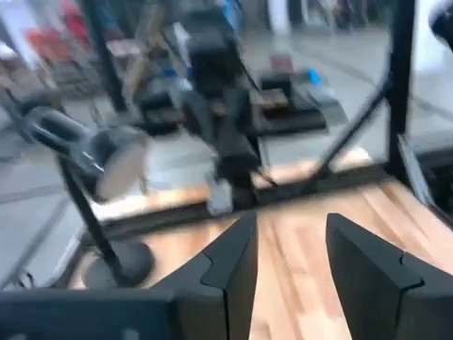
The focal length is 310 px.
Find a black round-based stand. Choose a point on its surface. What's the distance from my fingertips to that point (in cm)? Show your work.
Where the fingertips would meet: pixel (293, 226), depth ≈ 11.0 cm
Black round-based stand: pixel (102, 278), depth ≈ 53.7 cm
Forward = object depth - fingertip depth = 53.7 - 11.0 = 42.7 cm
Right of the fingertips ≈ -29.8 cm
Down from the fingertips ≈ 16.7 cm
Distance = sqrt(forward^2 + right^2 + down^2) = sqrt(42.7^2 + (-29.8)^2 + 16.7^2) = 54.7 cm
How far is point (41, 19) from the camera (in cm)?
308.6
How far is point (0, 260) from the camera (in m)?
1.986
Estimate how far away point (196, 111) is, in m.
0.369
